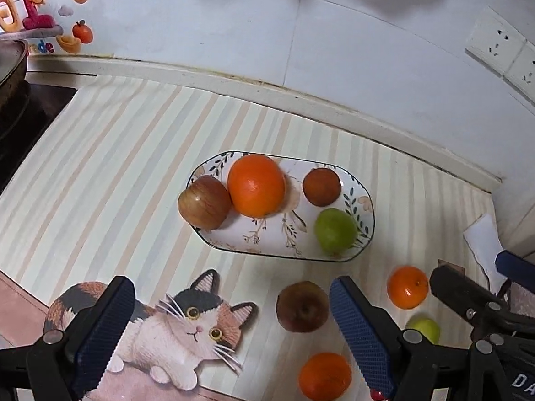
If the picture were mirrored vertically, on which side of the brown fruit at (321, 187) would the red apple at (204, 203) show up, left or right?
Left

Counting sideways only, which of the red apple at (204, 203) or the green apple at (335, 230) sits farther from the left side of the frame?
The green apple

